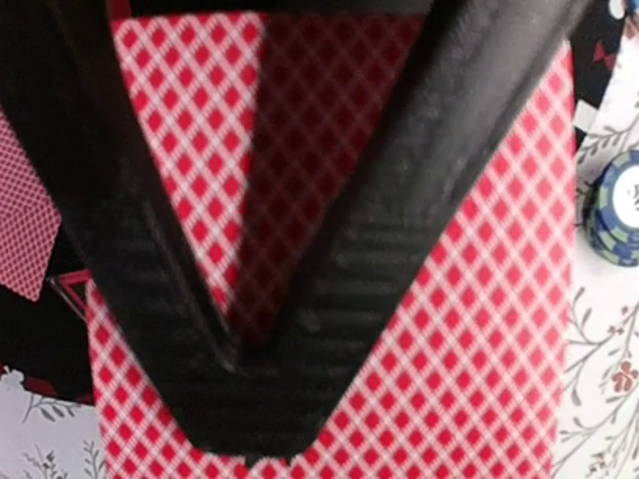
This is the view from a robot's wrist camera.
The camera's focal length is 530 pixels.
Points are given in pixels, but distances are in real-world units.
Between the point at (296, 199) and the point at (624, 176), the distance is 18.6 cm.
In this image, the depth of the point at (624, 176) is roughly 19.4 cm.
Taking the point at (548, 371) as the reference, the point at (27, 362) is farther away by 16.7 cm.
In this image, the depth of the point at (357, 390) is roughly 6.4 cm.
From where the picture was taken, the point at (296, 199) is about 6.1 cm away.
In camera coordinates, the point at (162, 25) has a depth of 5.8 cm.
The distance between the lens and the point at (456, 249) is 6.0 cm.
